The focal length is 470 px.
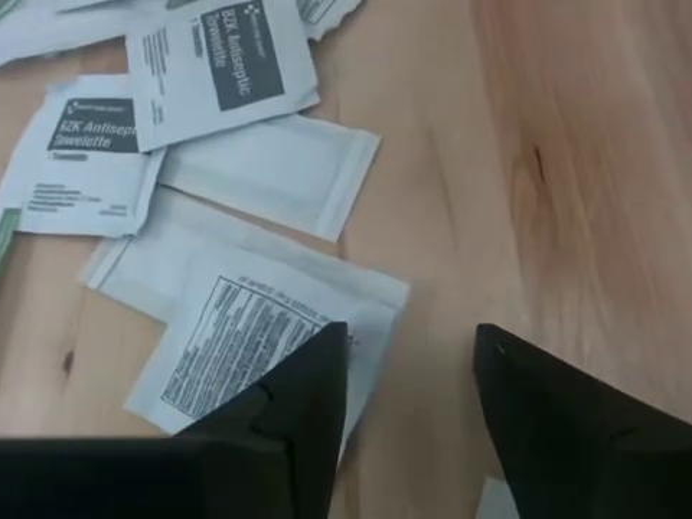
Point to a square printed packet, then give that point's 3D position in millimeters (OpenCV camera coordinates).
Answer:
(260,339), at (-21, 20, 119)

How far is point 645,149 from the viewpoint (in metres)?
0.116

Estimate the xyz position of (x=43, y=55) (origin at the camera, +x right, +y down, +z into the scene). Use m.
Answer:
(-0.104, -0.070, 0.165)

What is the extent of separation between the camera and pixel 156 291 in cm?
12.8

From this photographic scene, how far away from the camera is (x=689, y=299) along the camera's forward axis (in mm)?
103

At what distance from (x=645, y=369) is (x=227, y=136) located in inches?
4.94

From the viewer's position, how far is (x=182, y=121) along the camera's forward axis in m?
0.143

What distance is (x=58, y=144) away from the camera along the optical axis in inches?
5.92

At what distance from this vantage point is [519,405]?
0.080 metres

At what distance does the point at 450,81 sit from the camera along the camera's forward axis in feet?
0.435

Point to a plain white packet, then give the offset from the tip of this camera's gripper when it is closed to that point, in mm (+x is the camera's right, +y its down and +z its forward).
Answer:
[273,165], offset (-38, -45, 26)

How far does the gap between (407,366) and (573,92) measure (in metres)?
0.087

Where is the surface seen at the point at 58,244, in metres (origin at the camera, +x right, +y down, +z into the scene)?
(-0.083, -0.004, 0.140)

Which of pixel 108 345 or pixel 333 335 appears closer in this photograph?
pixel 333 335

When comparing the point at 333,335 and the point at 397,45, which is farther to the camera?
the point at 397,45

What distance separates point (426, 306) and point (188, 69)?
10.5 cm

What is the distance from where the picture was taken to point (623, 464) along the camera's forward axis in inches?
2.08

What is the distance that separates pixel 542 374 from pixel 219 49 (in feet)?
0.438
